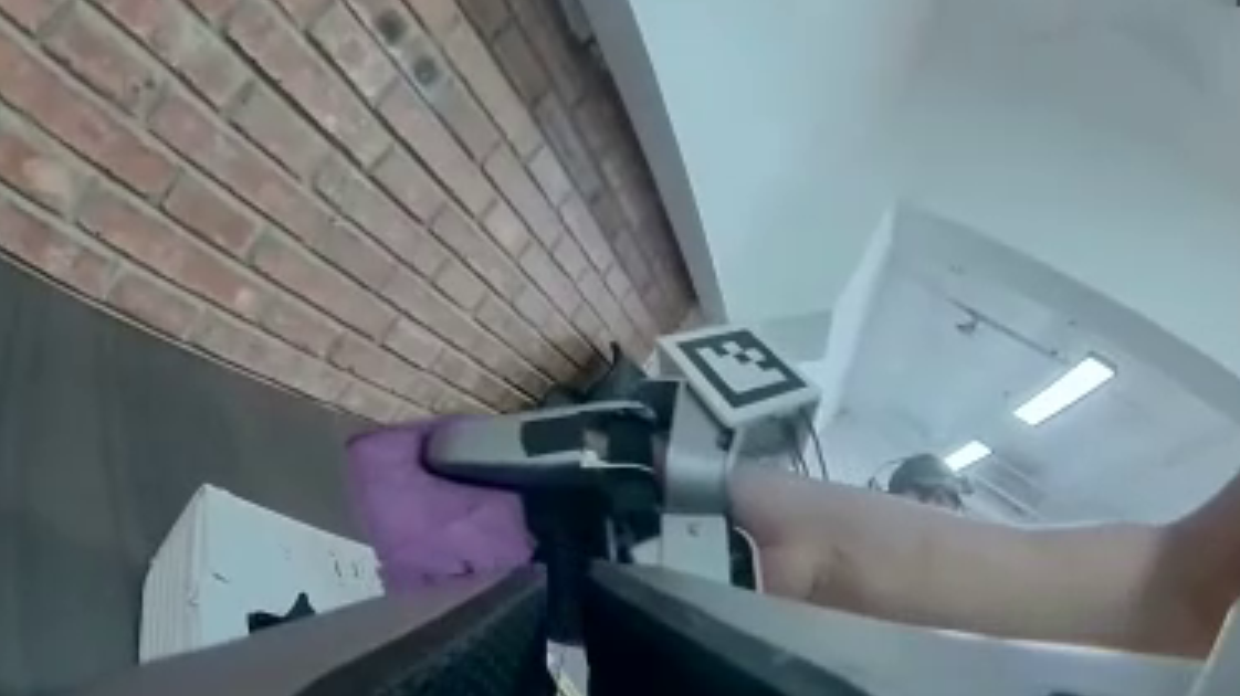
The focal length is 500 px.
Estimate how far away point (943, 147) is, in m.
1.427
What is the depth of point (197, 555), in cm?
19.6
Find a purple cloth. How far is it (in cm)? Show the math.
Location: (432, 531)
Opposite edges: (361, 519), (490, 487)
Apparent size = sqrt((490 - 361)^2 + (519 - 487)^2) = 133 px
Real size ≈ 5.8 cm
Depth = focal length * real size / apparent size = 500 * 5.8 / 133 = 21.8 cm
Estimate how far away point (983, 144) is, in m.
1.363
